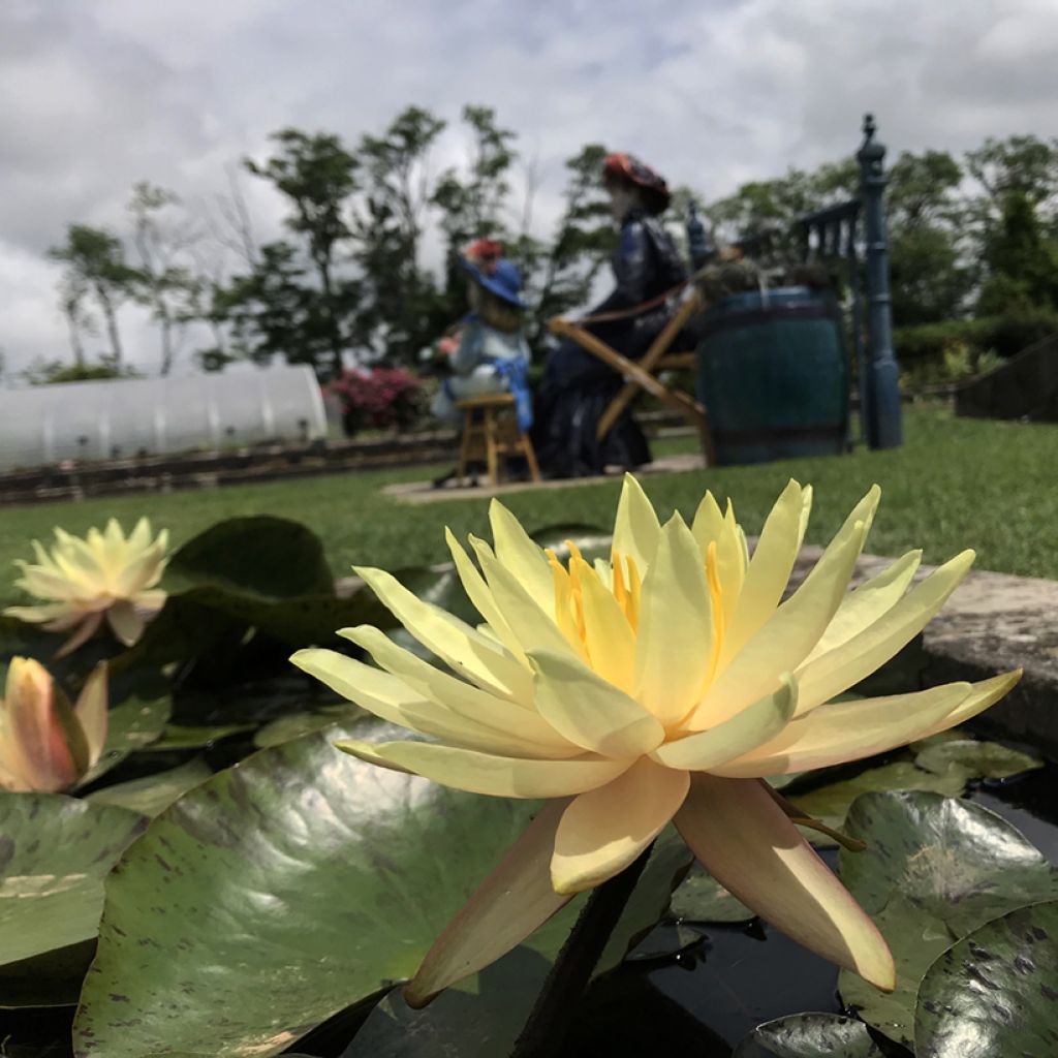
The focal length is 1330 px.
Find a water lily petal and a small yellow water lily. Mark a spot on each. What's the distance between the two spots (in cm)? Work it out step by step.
Water lily petal: at (489, 769), depth ≈ 24.3 cm
Small yellow water lily: at (653, 709), depth ≈ 24.6 cm
Gap across the image ≈ 3.2 cm
Depth gap = 24.6 - 24.3 = 0.3 cm
Total distance = √(gap across the image² + depth gap²) = √(3.2² + 0.3²) = 3.2 cm
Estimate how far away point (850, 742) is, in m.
0.24
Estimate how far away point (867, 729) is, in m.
0.24
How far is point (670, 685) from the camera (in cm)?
24.5
